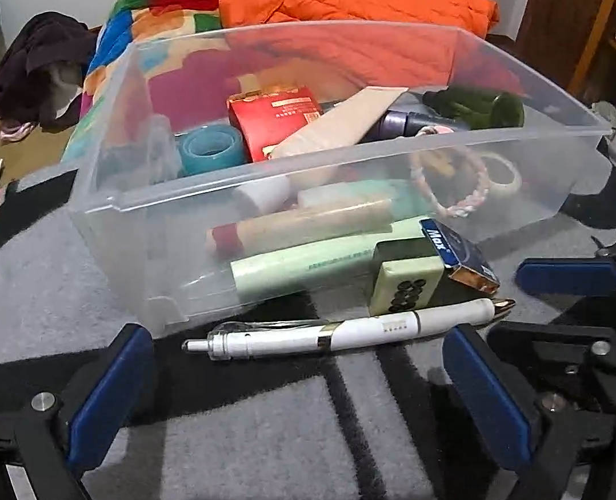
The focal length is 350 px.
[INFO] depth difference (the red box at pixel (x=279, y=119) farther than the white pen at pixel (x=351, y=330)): 0.069 m
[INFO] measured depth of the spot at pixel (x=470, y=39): 0.222 m
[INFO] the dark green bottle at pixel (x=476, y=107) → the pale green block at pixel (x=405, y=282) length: 0.151 m
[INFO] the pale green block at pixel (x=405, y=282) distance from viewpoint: 0.128 m
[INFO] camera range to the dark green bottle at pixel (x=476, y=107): 0.202 m
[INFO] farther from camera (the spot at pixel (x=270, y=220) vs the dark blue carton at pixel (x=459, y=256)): the dark blue carton at pixel (x=459, y=256)
